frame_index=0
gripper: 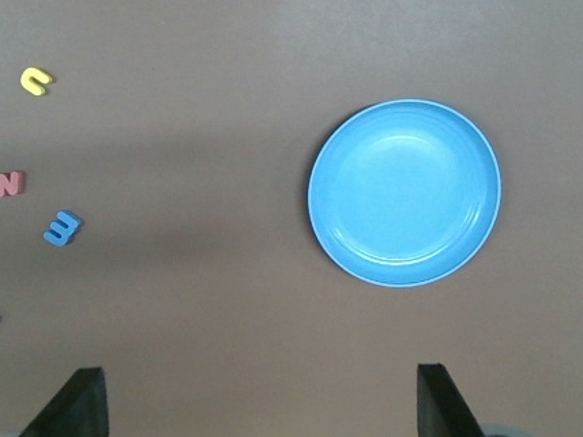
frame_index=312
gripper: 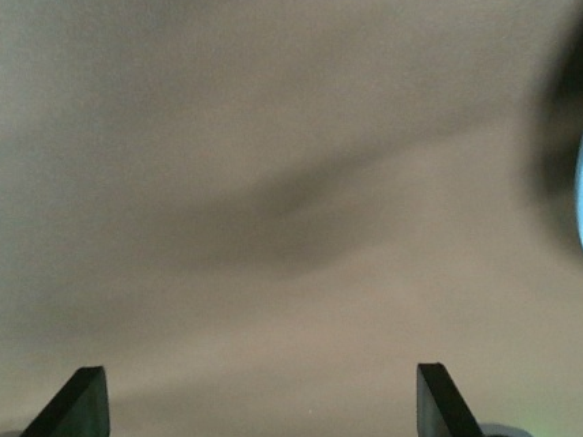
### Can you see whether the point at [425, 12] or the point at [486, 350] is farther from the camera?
the point at [486, 350]

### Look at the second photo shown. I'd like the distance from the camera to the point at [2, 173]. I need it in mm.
190 millimetres

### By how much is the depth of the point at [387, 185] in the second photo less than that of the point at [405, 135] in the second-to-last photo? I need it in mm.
338 millimetres

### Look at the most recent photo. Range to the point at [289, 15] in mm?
153 millimetres

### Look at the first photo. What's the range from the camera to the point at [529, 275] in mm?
586 millimetres

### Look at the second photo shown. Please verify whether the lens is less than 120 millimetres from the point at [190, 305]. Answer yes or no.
no

